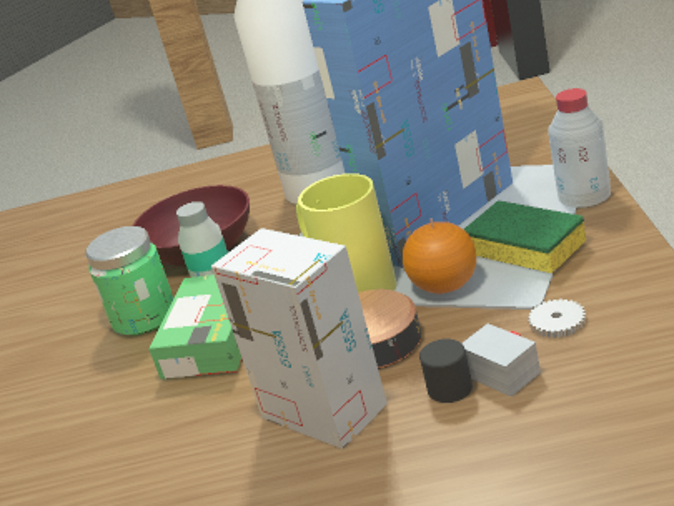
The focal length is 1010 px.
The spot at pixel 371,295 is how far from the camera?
around 95 centimeters
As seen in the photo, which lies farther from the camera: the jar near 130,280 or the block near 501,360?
the jar
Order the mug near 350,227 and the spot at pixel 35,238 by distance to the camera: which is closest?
the mug near 350,227
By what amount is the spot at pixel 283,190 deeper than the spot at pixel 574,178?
around 19 centimeters
